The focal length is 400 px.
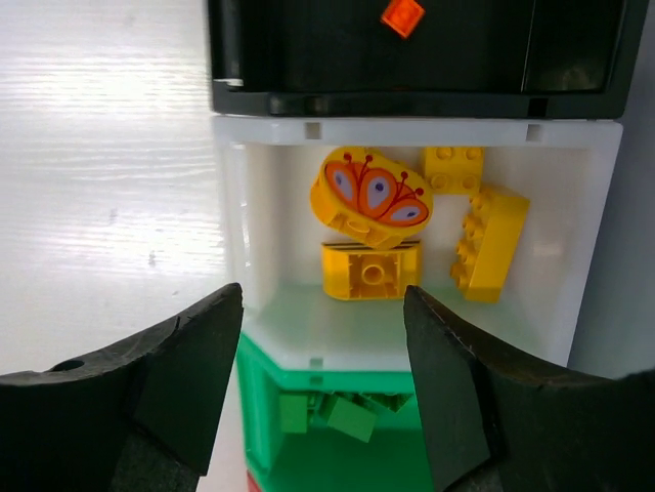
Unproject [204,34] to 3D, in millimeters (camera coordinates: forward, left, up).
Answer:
(220, 73, 116)

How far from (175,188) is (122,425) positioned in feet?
0.668

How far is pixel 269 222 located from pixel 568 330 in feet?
0.546

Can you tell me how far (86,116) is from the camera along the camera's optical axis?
0.237 metres

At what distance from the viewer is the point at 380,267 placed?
0.781ft

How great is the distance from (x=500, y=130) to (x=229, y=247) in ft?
0.483

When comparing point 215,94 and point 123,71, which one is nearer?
point 215,94

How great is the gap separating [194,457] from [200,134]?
0.187 metres

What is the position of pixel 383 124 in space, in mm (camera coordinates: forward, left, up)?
(163, -19, 48)

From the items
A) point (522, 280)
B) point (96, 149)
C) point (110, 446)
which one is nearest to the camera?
point (110, 446)

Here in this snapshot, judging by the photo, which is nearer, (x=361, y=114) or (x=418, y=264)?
(x=361, y=114)

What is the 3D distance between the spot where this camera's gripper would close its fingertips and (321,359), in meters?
0.063

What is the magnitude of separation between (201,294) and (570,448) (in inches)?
10.16

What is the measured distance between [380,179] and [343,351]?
0.313ft

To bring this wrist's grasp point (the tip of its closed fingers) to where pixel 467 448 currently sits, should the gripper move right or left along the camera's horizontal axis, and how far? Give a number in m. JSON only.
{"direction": "right", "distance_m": 0.030}

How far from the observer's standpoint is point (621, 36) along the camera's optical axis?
5.92 inches

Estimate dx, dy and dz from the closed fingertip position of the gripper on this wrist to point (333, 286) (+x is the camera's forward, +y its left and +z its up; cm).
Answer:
(9.9, -0.4, -0.8)

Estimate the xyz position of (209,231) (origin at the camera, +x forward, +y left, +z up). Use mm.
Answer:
(260, 82, 8)

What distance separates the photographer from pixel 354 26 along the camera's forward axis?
0.708 feet

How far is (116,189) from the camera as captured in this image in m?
0.252

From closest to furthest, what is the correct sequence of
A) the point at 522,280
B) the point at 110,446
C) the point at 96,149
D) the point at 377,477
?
the point at 110,446, the point at 522,280, the point at 96,149, the point at 377,477

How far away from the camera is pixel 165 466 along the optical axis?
0.085m

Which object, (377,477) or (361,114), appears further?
(377,477)

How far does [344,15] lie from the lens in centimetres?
21.4

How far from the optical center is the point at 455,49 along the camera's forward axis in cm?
21.8

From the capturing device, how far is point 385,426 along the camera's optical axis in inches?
12.07

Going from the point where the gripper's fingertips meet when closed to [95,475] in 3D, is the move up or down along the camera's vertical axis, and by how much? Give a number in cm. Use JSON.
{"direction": "down", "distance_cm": 2.0}
